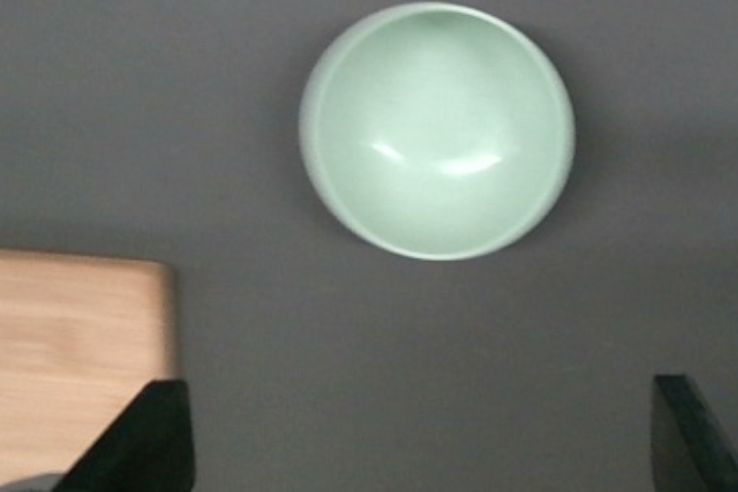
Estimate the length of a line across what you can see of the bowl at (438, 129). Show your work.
Physical span ≈ 14.3 cm
Edges: (299, 132), (574, 132)
Apparent span = 574 − 299 = 275 px
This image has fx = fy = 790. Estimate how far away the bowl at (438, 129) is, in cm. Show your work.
Distance from the camera = focal length × physical span / apparent span = 790 × 14.3 / 275 = 41.1 cm
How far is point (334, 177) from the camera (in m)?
0.427
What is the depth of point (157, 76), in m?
0.459
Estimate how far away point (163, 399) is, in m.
0.140
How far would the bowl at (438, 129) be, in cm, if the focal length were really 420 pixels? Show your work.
Distance from the camera = focal length × physical span / apparent span = 420 × 14.3 / 275 = 21.8 cm
